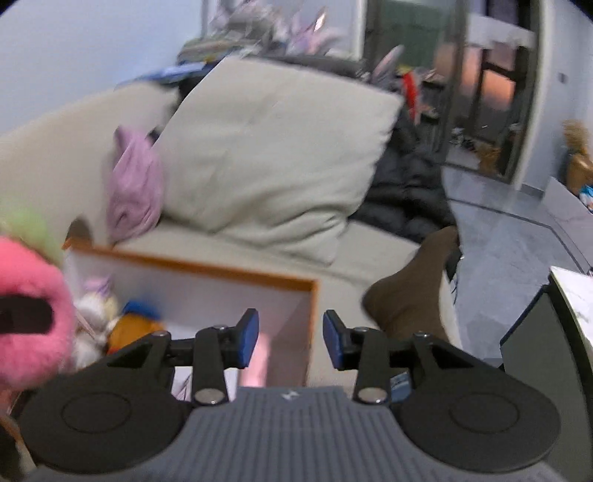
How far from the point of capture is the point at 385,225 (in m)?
0.50

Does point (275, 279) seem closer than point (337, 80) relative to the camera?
Yes

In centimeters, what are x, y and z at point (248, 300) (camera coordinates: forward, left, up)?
(25.2, 4.1, -4.8)

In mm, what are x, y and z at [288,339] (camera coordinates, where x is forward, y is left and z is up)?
(284, 4, -96)

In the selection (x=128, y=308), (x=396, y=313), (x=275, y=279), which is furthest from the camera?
(x=396, y=313)

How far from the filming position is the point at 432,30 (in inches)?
76.39

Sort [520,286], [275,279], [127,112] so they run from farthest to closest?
[520,286]
[127,112]
[275,279]

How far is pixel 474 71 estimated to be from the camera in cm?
238.5

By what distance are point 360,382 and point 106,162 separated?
1.965ft

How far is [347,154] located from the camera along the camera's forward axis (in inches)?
17.35

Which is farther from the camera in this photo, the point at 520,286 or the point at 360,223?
the point at 520,286

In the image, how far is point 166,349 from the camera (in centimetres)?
7.7

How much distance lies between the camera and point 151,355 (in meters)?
0.07

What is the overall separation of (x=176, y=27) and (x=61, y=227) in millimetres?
1008

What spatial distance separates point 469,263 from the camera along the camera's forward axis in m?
1.12

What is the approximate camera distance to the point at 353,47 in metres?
1.70

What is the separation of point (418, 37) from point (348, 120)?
9.288 feet

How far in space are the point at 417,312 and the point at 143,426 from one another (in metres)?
0.33

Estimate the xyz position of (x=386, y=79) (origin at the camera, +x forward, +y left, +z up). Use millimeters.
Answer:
(1226, -509, 911)

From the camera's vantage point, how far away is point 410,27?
79.37 inches

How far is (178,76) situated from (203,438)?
2.846 ft

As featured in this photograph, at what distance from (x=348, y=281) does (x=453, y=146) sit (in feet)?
10.76

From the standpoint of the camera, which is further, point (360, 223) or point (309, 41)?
point (309, 41)
